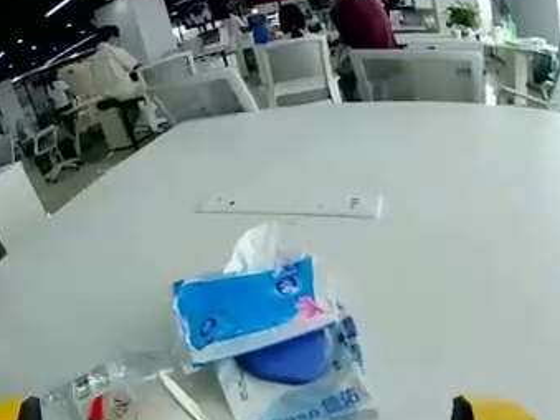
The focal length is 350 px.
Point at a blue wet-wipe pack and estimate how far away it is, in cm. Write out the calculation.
Position in the image: (232, 315)
Edge pixels: (245, 273), (263, 345)
Span in the image = √((263 − 245)² + (345 − 273)²) = 74 px
True span ≈ 6.6 cm
Distance = focal length × true span ÷ span in the image = 350 × 6.6 ÷ 74 = 31.2 cm
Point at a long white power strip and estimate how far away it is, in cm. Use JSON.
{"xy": [367, 207], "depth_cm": 48.0}
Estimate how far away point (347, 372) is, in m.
0.27
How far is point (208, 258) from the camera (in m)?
0.48
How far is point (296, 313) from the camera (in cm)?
30.7
